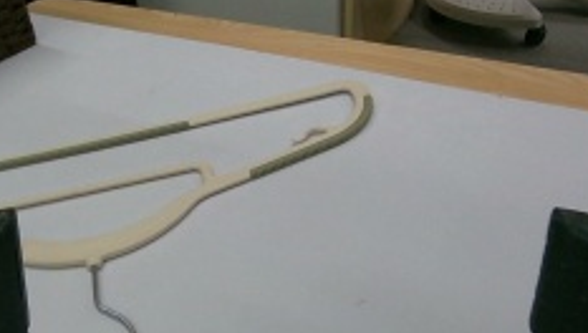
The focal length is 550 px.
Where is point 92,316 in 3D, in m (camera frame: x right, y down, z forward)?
(-0.100, 0.074, 0.259)

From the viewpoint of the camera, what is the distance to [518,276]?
274 mm

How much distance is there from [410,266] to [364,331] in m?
0.048

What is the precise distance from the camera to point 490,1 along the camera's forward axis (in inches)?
73.37

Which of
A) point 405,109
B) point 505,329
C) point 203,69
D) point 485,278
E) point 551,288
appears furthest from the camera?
point 203,69

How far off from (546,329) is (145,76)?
423 mm

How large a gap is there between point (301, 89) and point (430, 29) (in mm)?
1675

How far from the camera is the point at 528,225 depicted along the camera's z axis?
0.303 metres

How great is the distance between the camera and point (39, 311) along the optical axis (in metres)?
0.262

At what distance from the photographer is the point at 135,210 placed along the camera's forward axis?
1.063ft

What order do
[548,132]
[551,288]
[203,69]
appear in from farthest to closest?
[203,69], [548,132], [551,288]

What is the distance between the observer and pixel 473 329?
0.819 ft

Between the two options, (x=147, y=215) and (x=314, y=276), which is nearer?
(x=314, y=276)

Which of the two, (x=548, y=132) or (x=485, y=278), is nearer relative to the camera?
(x=485, y=278)

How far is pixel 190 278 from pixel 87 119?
0.197 metres

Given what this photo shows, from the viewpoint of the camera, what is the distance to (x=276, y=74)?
0.458 metres

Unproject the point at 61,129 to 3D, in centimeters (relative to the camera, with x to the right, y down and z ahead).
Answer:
(-17.8, -2.8, 40.4)

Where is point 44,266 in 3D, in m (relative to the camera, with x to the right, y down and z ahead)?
(-0.137, 0.055, 0.284)

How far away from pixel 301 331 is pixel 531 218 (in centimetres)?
14.3

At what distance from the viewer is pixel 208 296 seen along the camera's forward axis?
26.8cm

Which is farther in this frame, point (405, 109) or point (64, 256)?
point (405, 109)

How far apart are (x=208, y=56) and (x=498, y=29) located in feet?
5.505

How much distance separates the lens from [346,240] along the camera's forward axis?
0.298m
